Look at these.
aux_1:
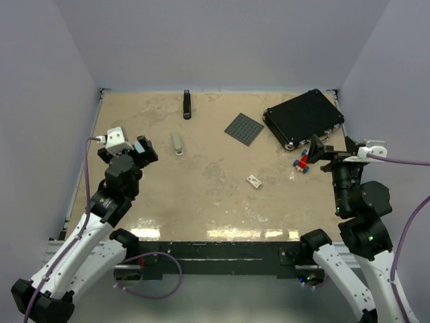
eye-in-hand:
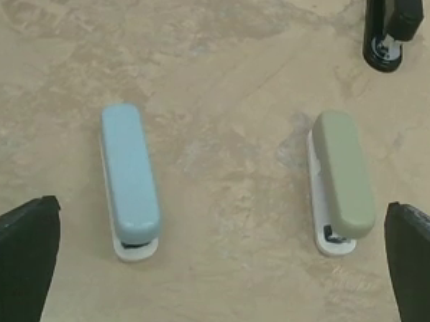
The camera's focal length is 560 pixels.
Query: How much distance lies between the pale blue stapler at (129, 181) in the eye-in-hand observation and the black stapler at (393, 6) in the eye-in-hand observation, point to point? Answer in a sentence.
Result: The direct distance between the pale blue stapler at (129, 181) in the eye-in-hand observation and the black stapler at (393, 6) in the eye-in-hand observation works out to 274 mm.
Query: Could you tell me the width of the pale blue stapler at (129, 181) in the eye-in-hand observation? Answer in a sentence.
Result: The estimated width of the pale blue stapler at (129, 181) in the eye-in-hand observation is 30 mm.
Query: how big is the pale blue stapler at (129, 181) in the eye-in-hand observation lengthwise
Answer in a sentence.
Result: Along its longest axis, the pale blue stapler at (129, 181) in the eye-in-hand observation measures 106 mm.
